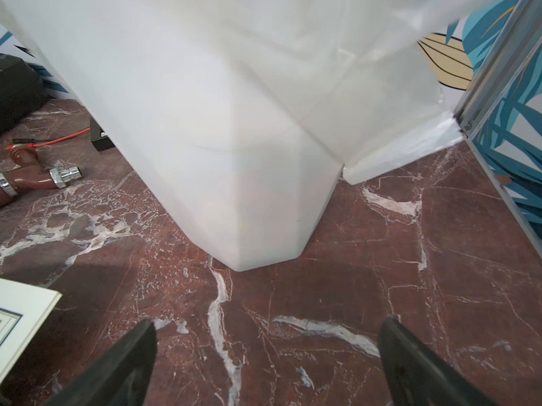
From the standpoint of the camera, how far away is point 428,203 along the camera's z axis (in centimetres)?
27.3

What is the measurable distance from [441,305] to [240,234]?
0.188 metres

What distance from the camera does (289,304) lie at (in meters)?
0.209

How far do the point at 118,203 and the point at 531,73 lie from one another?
1.860 feet

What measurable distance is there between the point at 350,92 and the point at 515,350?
0.786 ft

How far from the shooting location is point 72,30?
0.216ft

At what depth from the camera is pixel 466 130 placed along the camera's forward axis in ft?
1.337

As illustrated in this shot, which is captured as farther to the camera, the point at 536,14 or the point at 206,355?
the point at 536,14

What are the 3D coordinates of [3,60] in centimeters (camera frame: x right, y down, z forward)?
(-44.5, -22.1, 37.0)

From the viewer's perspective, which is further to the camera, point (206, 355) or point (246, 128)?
point (206, 355)

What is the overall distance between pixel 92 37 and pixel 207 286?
195 millimetres

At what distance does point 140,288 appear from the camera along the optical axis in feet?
0.720

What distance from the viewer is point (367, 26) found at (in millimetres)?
63

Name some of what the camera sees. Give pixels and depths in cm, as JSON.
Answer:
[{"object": "brown hose fitting", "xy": [21, 181], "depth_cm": 27.8}]

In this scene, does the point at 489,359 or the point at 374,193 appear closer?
the point at 489,359

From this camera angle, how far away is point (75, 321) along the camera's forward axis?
7.99 inches

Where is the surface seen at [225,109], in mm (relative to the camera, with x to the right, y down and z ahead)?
(-16, -31, 80)

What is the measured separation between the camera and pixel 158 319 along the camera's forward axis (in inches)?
8.01
